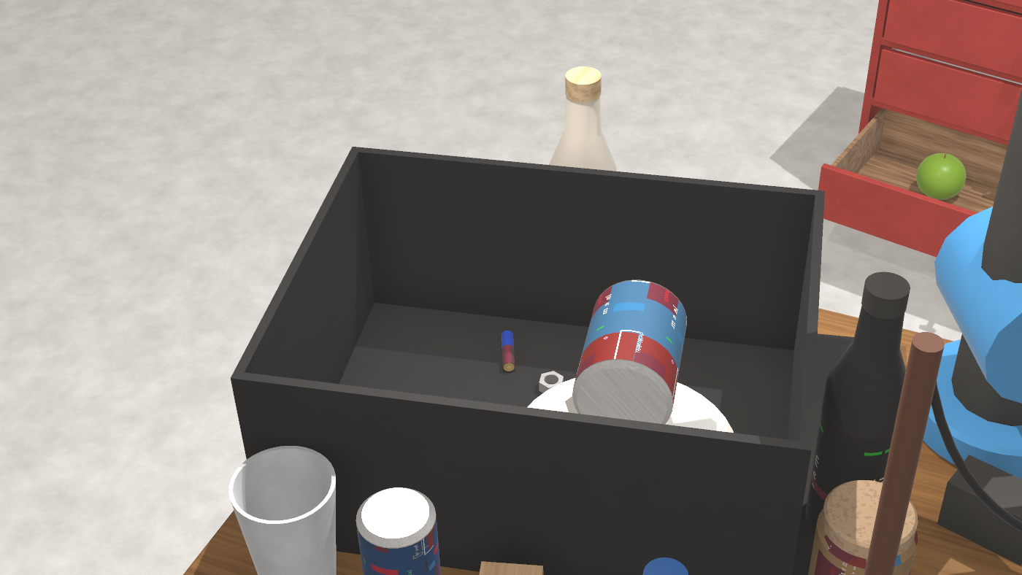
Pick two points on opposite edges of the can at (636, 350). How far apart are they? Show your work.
True size: about 7.2 cm
Edges: (585, 342), (681, 358)
Size in the image = sqrt((681 - 585)^2 + (358 - 342)^2) = 97 px
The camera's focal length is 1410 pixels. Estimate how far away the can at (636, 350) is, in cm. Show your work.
Distance = focal length * true size / size in the image = 1410 * 7.2 / 97 = 104.7 cm
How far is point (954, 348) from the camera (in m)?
1.20
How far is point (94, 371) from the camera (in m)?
2.39
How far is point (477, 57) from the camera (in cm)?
319.3
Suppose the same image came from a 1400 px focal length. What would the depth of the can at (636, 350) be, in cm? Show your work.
Distance = focal length * true size / size in the image = 1400 * 7.2 / 97 = 103.9 cm
